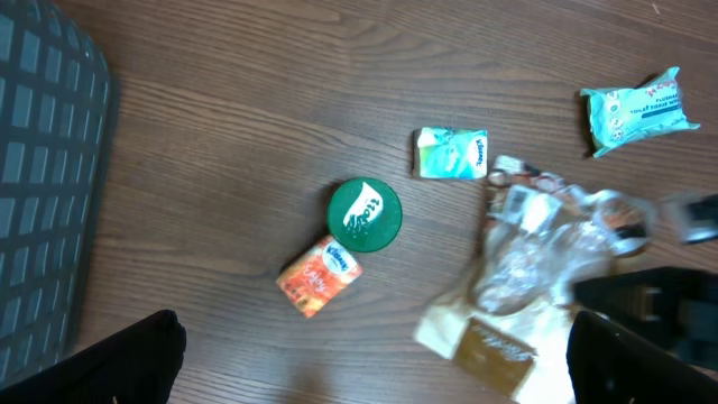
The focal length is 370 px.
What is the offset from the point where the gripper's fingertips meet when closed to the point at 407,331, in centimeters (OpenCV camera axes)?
(5.4, 10.8, 30.7)

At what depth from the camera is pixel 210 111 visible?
375 mm

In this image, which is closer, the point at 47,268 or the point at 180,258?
the point at 47,268

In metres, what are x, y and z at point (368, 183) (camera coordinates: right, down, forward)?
(0.007, -0.016, 0.308)

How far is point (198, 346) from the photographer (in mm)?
380

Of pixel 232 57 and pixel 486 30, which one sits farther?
pixel 486 30

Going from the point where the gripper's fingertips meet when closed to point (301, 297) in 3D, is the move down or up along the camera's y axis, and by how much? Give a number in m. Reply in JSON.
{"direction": "down", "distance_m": 0.061}

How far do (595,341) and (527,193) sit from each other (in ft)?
1.124

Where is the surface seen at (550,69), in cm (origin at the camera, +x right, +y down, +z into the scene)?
(21.7, -15.3, 41.2)

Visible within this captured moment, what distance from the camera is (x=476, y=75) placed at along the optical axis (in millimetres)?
403

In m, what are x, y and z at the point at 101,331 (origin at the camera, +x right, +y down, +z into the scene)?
(-0.265, 0.132, 0.369)

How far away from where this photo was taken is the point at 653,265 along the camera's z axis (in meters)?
0.430

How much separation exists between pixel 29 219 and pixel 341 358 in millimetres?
299

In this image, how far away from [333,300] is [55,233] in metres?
0.252

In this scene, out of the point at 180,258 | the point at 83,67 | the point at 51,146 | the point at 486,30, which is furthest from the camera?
the point at 486,30

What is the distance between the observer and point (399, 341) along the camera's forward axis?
0.401 metres

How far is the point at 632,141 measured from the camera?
42.4cm

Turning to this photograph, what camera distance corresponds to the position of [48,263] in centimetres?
28.3

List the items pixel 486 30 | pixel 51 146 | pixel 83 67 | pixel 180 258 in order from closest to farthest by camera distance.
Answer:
pixel 51 146
pixel 83 67
pixel 180 258
pixel 486 30

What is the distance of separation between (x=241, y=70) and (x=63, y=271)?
9.68 inches

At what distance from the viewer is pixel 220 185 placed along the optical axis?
378mm

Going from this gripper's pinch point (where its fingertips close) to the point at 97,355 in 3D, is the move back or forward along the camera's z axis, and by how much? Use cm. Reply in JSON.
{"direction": "back", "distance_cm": 2.5}

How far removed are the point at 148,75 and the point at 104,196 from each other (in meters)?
0.131

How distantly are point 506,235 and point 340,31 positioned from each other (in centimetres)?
28.2

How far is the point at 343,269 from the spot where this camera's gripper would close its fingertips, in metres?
0.275

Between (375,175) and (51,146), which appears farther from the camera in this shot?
(375,175)

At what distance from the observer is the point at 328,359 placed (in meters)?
0.394
